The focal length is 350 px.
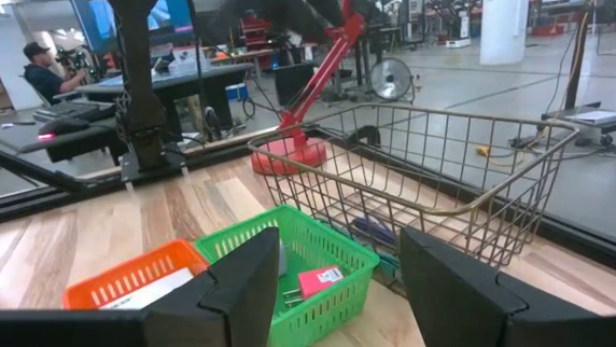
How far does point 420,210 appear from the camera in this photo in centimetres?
24.1

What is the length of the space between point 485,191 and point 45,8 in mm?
5006

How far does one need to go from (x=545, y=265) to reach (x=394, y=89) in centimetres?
422.7

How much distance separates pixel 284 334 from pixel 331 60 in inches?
20.19

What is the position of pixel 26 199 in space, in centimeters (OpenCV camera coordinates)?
(-51.4, 4.8, 63.1)

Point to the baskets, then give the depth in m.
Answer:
[337,252], 0.339 m

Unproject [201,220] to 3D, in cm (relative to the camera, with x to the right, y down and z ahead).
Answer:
(-15.7, 7.0, 51.7)

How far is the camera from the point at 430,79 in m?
4.75

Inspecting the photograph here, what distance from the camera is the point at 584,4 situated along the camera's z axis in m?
2.48

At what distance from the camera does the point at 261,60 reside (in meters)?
4.53

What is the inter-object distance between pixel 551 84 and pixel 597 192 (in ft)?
7.58

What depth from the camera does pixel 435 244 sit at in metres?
0.09

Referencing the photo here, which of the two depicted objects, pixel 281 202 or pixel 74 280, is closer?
pixel 74 280

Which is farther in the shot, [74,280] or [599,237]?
[74,280]

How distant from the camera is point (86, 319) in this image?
0.115 feet

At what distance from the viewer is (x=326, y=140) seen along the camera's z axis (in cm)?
77.4

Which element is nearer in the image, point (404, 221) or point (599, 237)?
point (599, 237)

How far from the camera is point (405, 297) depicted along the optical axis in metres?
0.33

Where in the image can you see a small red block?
(322, 280)
